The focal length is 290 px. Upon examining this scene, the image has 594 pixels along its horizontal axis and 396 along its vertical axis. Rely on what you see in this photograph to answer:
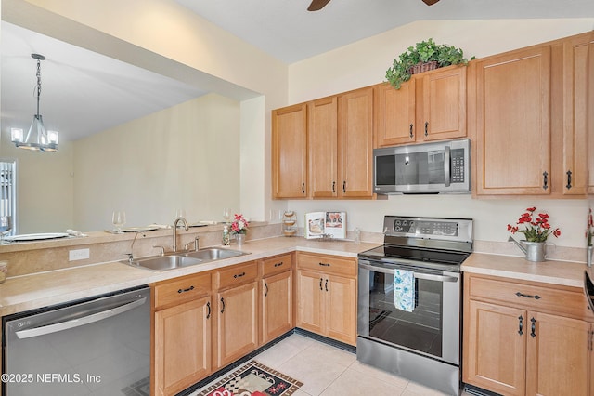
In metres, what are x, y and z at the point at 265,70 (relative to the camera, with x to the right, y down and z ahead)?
(-0.36, -1.46, 3.34)

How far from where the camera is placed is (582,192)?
183 cm

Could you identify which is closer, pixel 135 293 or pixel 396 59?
pixel 135 293

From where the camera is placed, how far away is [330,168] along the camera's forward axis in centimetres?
297

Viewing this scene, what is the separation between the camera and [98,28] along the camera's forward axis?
6.33ft

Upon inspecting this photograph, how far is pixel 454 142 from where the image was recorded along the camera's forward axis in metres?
2.25

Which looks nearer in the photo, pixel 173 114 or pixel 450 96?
pixel 450 96

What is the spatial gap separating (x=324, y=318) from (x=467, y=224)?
151cm

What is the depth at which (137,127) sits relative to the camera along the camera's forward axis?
5.45 meters

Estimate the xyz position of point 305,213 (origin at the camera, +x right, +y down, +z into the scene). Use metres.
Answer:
(0.11, 0.19, 3.53)

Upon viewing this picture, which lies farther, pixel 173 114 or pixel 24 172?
pixel 24 172

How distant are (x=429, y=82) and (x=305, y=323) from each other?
2443 millimetres

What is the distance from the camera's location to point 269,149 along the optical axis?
134 inches

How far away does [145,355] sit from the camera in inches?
70.0

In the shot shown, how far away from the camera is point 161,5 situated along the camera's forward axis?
7.49 ft

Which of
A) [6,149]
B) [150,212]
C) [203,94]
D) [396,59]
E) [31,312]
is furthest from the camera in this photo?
[6,149]

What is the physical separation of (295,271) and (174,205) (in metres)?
2.69

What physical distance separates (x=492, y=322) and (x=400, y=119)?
1.67 metres

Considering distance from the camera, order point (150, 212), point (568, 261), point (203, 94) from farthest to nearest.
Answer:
point (150, 212), point (203, 94), point (568, 261)

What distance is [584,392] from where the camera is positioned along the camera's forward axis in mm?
1672

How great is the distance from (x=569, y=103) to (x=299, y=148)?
218 centimetres

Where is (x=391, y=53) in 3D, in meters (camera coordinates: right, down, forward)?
(0.94, -1.45, 2.92)

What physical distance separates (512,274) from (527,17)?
6.38 ft
